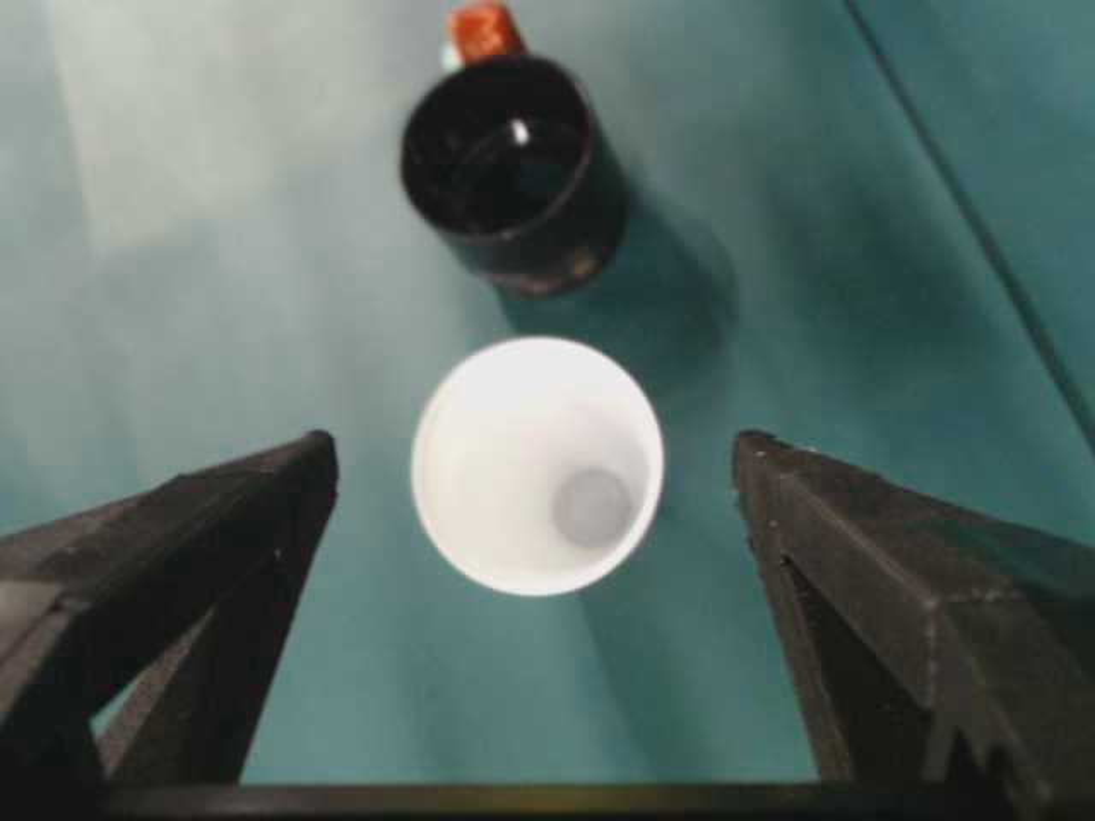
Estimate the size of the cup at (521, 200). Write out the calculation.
Physical span ≈ 8.7 cm
Opposite edges: (464, 69), (560, 290)
Span in the image = sqrt((560 - 464)^2 + (290 - 69)^2) = 241 px
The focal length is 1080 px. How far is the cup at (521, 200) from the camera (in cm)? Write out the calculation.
Depth = focal length * physical span / span in the image = 1080 * 8.7 / 241 = 39.0 cm
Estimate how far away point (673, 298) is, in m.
0.401
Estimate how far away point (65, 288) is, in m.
0.479
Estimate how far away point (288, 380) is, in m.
0.436
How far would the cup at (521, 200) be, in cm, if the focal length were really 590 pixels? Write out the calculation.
Depth = focal length * physical span / span in the image = 590 * 8.7 / 241 = 21.3 cm
